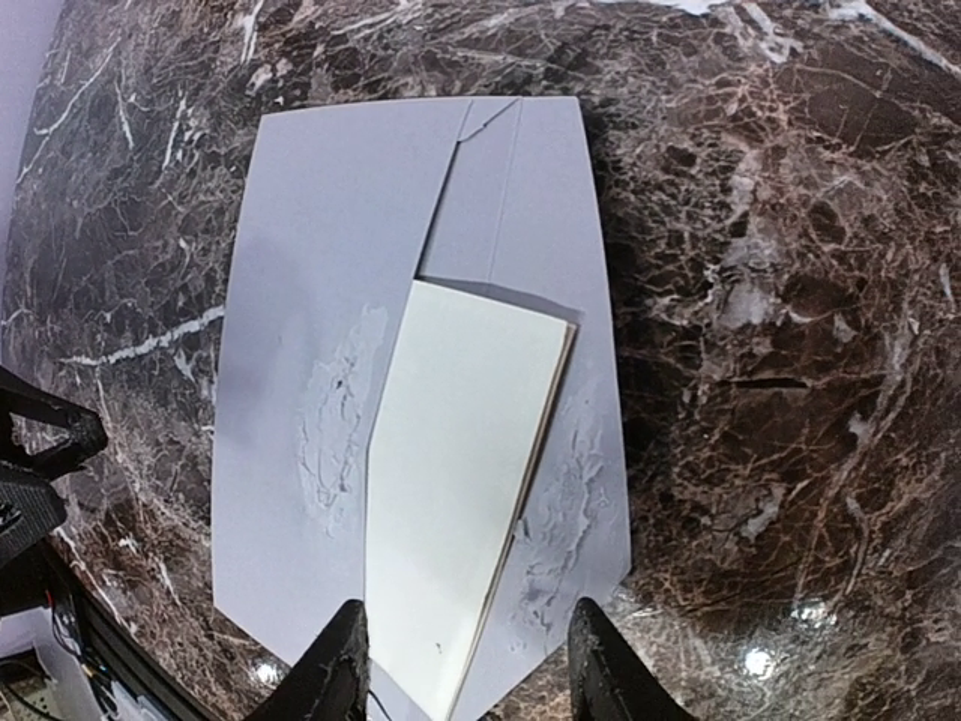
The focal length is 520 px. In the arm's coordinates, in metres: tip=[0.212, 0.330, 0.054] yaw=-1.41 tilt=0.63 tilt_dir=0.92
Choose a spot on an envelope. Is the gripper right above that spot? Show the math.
Envelope: at (461, 194)
Spot straight below the gripper: (536, 557)
Gap right in the image ≈ -0.021 m
Gap up in the image ≈ 0.099 m
Image right, in the arm's axes = (cos(yaw), sin(yaw)) = (cos(-1.41), sin(-1.41)) = (0.160, -0.987)
Image up, in the arm's axes = (-sin(yaw), cos(yaw)) = (0.987, 0.160)
Move = gap right × image right + gap up × image up = -0.021 × (0.160, -0.987) + 0.099 × (0.987, 0.160) = (0.094, 0.037) m
Target = tip + move = (0.212, 0.330) + (0.094, 0.037) = (0.306, 0.367) m
Distance to move = √(0.094² + 0.037²) = 0.101 m
Lined up (within 0.02 m)? 0.101 ≥ 0.02, so no
